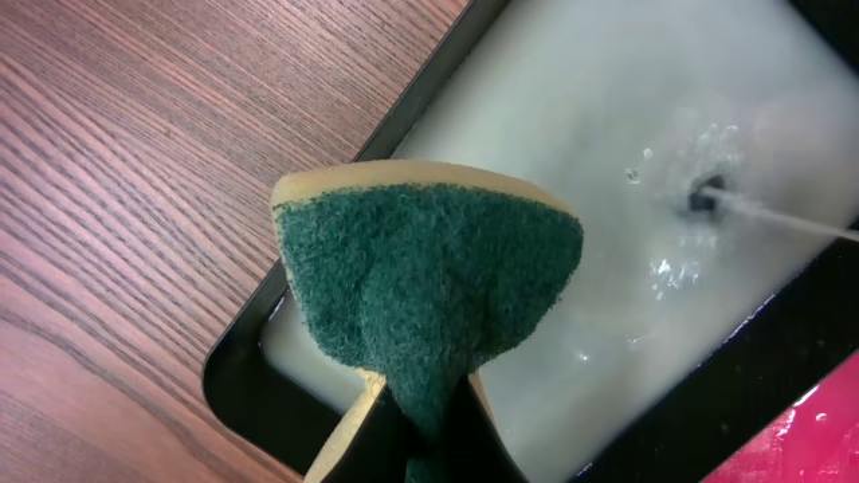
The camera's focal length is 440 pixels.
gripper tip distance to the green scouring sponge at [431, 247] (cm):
4.0
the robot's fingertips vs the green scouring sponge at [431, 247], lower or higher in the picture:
lower
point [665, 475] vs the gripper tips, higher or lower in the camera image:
lower
